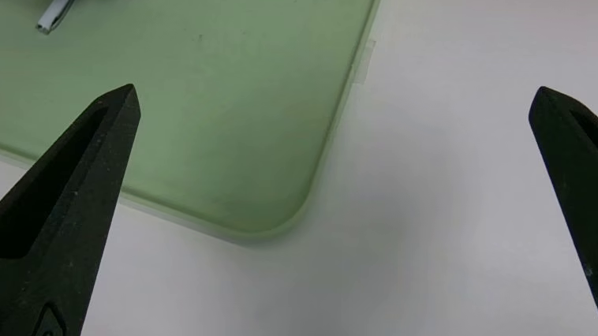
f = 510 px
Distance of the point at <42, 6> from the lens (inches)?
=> 14.3 inches
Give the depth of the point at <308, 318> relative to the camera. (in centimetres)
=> 27.1 centimetres
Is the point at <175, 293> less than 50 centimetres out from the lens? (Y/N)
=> Y
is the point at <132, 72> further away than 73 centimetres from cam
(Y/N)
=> N
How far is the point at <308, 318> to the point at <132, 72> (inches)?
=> 7.5 inches
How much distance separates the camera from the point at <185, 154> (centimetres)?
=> 30.8 centimetres
